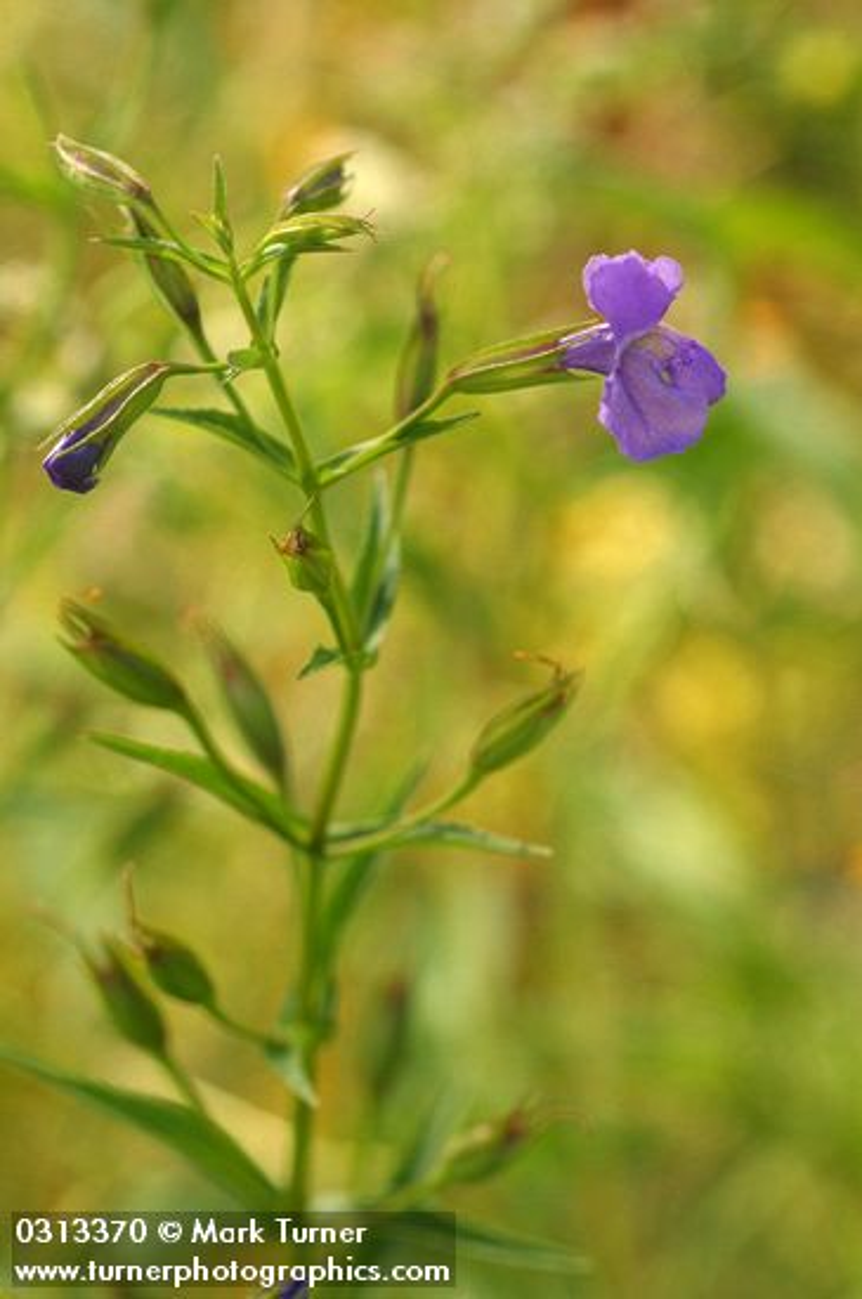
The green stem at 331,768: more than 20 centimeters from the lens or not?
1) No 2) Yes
2
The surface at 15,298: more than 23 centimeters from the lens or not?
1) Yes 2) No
1
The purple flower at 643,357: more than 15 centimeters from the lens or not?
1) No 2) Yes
2
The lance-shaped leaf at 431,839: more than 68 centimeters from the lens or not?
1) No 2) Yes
1
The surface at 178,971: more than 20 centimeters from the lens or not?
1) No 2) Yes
2
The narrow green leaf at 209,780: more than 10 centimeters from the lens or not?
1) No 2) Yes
2
